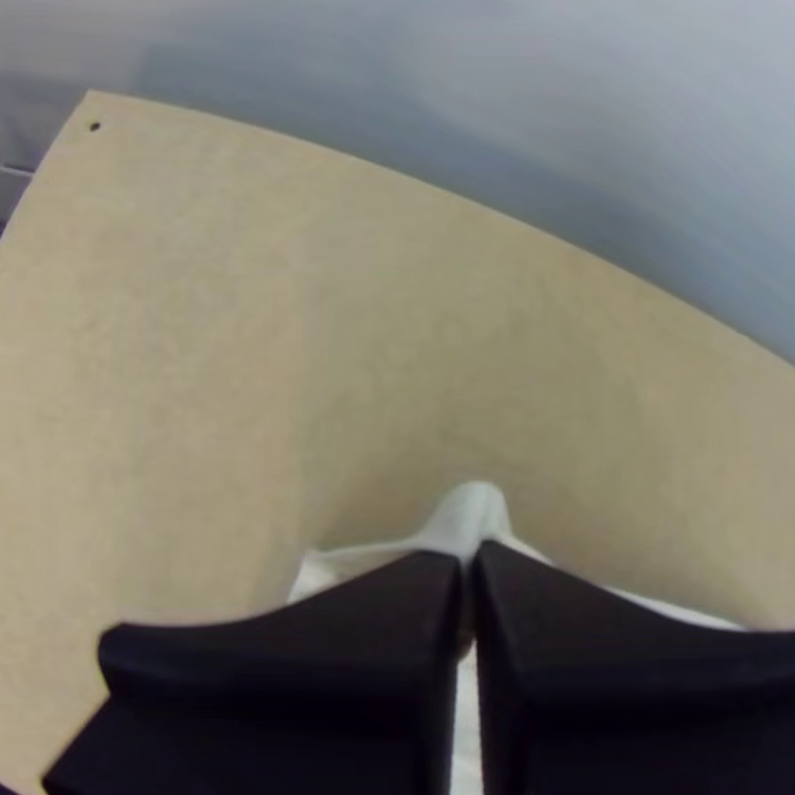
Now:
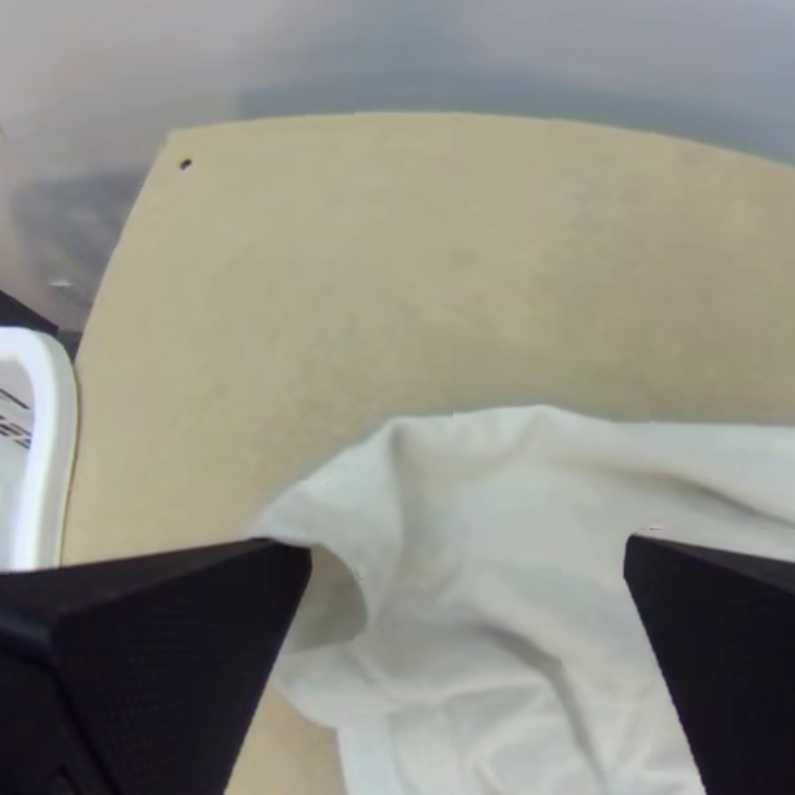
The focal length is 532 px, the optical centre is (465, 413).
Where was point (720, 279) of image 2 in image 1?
[453, 313]
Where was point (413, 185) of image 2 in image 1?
[256, 196]
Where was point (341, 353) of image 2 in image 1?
[179, 315]
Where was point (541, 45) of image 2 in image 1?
[405, 76]
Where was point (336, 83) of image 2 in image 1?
[231, 59]
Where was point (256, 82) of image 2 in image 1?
[168, 39]
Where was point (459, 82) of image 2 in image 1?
[330, 86]
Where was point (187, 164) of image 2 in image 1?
[96, 127]
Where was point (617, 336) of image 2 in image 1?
[364, 340]
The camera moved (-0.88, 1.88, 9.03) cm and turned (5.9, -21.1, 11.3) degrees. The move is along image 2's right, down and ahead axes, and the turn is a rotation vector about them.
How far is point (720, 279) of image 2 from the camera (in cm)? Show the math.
In image 1: (453, 313)
Lens distortion: too large to triangulate
Depth: about 18.5 cm
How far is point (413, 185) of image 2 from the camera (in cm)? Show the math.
In image 1: (256, 196)
Lens distortion: too large to triangulate
Depth: about 20.3 cm
